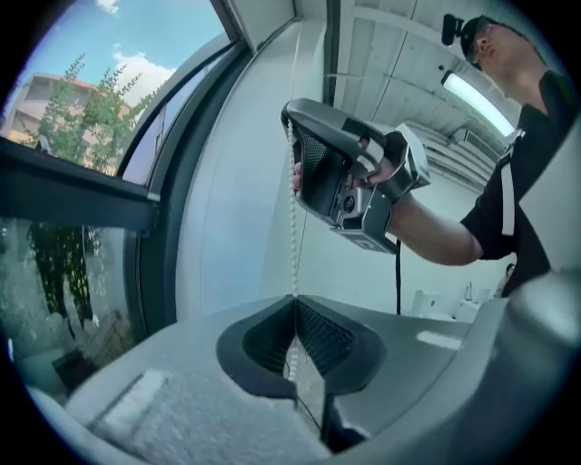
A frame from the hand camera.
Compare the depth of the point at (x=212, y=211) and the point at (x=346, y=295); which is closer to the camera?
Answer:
The point at (x=212, y=211)
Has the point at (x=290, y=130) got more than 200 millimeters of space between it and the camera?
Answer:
No
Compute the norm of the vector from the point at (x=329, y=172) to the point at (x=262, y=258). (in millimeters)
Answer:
Approximately 177 millimeters
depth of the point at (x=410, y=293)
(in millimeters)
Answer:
Approximately 924 millimeters
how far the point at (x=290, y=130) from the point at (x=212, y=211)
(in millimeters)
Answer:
Approximately 225 millimeters
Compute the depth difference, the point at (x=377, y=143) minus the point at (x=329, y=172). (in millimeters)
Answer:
Approximately -49 millimeters
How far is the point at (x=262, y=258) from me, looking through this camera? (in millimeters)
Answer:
Approximately 240 millimeters
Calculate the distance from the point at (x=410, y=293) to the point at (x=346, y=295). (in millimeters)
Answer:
Approximately 622 millimeters
